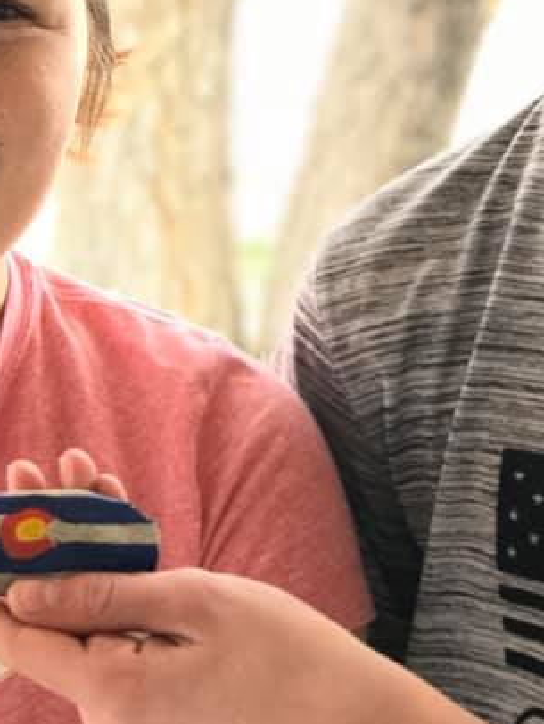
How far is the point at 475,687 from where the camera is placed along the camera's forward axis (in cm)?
141

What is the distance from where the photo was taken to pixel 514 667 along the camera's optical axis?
4.54ft

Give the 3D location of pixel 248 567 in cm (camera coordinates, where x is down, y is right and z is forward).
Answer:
(14, -2, 132)

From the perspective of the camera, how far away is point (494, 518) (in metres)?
1.39

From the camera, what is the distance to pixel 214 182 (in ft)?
8.53

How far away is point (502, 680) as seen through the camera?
1390 mm

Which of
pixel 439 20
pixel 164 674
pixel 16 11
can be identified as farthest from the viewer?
pixel 439 20

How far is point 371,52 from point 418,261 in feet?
3.72

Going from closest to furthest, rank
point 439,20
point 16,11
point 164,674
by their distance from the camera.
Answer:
point 164,674 → point 16,11 → point 439,20

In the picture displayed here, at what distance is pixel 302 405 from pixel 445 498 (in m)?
0.12

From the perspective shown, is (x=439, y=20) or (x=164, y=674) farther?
(x=439, y=20)

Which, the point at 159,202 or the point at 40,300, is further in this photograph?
the point at 159,202

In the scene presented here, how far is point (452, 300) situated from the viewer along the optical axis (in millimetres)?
1435

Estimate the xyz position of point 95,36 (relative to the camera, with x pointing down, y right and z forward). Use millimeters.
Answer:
(-240, -131, 1416)

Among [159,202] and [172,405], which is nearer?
[172,405]

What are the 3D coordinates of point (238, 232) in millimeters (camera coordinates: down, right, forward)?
(-180, -47, 2685)

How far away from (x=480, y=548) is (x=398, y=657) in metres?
0.16

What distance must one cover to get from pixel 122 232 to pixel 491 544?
4.14ft

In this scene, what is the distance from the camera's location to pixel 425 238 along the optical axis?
1461 mm

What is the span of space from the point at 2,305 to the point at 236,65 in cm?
130

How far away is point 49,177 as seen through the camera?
4.28 feet

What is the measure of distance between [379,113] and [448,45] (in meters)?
0.13

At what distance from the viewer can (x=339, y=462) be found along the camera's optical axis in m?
1.50
